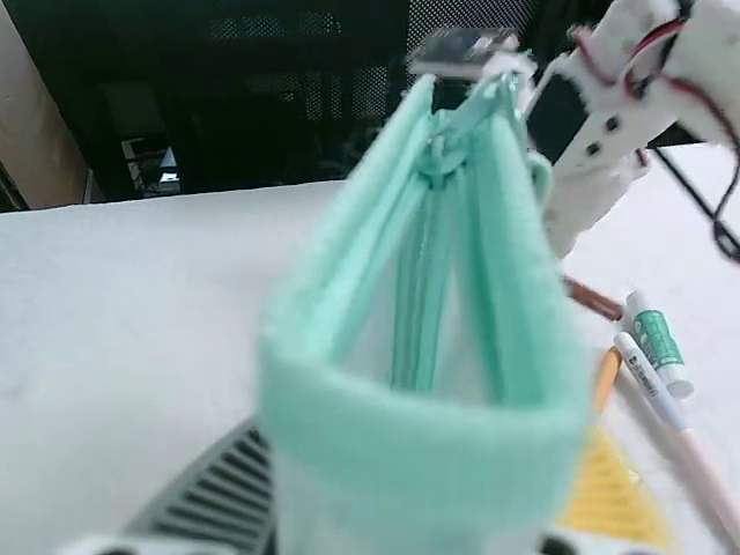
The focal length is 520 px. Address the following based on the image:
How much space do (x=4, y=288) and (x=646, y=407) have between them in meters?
0.446

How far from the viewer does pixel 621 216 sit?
1.408 feet

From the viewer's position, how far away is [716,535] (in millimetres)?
241

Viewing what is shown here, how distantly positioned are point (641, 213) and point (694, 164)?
10.7 cm

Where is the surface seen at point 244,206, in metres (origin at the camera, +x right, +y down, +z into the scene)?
(-0.111, -0.065, 0.460)

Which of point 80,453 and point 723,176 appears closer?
point 80,453

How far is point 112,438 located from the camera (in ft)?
0.954

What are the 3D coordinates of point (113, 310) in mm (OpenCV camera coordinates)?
(-181, 21, 368)

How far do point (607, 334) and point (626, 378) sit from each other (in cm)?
3.6

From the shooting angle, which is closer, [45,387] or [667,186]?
[45,387]

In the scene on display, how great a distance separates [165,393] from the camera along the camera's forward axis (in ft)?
1.025

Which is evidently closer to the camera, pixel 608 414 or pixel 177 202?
pixel 608 414

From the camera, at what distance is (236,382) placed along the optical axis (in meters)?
0.316

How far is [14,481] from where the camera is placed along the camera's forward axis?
27.3cm

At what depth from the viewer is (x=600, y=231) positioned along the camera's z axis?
415 millimetres

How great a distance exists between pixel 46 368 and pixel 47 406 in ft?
0.106

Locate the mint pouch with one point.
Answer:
(428, 348)

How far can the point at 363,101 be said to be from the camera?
0.609 meters
